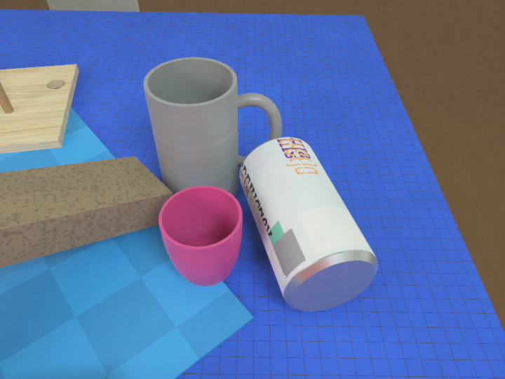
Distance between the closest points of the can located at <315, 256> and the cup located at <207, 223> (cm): 1.4 cm
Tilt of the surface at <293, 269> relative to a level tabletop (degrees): 55°
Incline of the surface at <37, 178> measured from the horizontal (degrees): 23°
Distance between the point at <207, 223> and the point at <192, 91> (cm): 11.2 cm
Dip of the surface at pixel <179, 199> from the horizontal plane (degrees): 89°
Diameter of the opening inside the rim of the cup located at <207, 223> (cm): 5.2 cm
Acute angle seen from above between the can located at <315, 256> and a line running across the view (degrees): 74°
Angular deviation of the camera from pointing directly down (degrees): 44°
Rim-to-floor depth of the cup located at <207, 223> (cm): 5.2 cm
